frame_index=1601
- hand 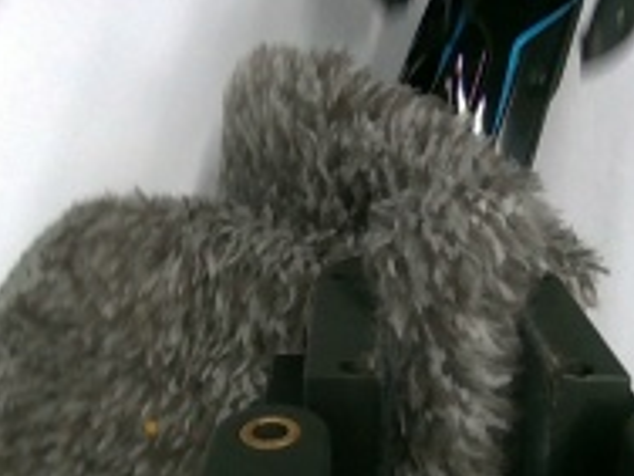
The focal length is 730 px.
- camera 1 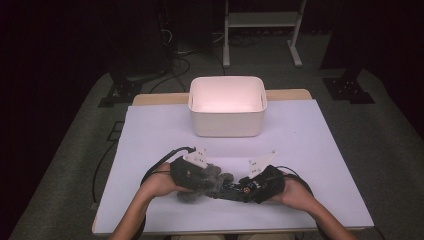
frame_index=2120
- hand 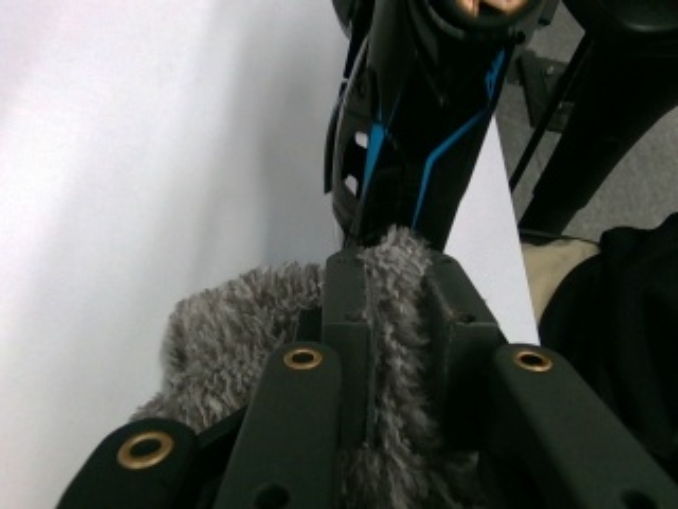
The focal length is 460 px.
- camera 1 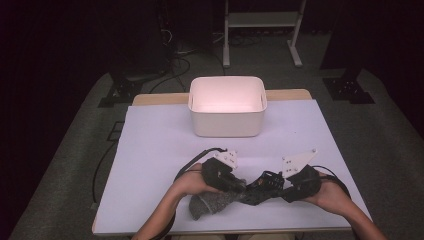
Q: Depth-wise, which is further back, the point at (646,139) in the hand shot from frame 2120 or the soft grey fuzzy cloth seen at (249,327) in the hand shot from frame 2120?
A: the point at (646,139) in the hand shot from frame 2120
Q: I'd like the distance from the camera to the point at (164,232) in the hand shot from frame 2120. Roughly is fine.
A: around 19 cm
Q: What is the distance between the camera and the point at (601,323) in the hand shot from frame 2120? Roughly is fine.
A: around 29 cm
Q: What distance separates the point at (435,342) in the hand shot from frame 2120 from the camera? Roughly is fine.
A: around 8 cm
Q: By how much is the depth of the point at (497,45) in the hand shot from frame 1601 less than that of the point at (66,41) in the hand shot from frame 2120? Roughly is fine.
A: 8 cm
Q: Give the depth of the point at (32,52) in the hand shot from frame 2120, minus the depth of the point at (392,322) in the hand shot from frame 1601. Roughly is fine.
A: 13 cm
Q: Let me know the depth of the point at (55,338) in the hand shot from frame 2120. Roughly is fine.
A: around 16 cm
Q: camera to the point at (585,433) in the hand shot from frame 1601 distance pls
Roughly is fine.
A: around 7 cm
